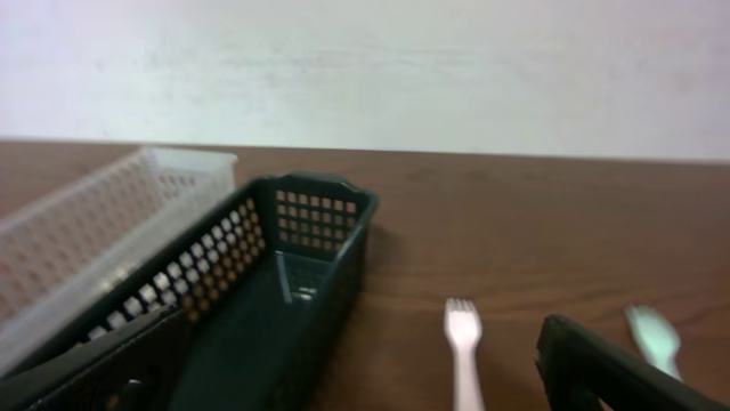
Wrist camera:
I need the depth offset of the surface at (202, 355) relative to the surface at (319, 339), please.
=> Approx. 1.6 inches
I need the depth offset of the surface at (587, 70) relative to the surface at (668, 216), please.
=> Approx. 2.6 inches
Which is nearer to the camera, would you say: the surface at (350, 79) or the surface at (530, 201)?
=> The surface at (530, 201)
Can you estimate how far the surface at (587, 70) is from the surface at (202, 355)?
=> Approx. 22.3 inches
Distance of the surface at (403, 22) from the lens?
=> Approx. 19.5 inches
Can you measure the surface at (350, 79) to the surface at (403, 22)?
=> Approx. 4.2 inches
